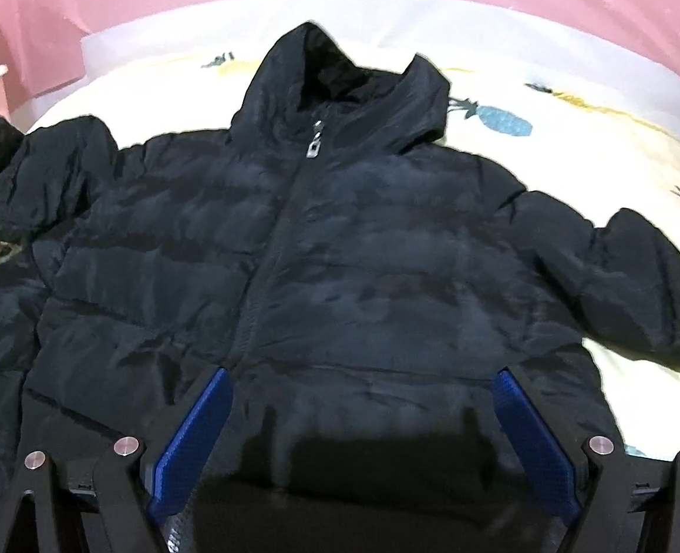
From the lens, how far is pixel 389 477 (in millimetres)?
146

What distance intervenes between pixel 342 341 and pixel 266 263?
0.083m

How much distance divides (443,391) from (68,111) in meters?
0.867

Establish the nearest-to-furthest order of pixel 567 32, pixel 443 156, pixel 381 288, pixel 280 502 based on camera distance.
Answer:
pixel 280 502
pixel 381 288
pixel 443 156
pixel 567 32

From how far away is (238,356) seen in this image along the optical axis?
19.7cm

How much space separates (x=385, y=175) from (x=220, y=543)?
0.983ft

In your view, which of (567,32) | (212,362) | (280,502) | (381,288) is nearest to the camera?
(280,502)

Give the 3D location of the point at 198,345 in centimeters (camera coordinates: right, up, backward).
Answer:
(-8.3, -4.0, -19.9)

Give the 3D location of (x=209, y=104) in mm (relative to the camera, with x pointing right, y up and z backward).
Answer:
(-224, 288, -540)

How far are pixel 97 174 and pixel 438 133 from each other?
0.358 m

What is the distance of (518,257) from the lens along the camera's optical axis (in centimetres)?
25.5

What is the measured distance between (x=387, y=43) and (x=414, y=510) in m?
0.819

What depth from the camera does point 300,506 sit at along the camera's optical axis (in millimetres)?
136

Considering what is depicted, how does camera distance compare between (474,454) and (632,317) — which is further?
(632,317)

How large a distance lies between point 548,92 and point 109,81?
3.372 feet

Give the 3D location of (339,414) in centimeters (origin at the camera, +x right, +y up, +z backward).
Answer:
(-0.1, -6.7, -16.9)

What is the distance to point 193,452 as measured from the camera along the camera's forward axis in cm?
8.0

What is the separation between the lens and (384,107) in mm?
369

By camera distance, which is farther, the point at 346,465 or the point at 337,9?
the point at 337,9

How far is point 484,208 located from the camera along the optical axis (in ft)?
0.967

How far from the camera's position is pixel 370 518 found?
0.436 ft

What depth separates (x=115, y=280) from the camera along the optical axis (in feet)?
0.724
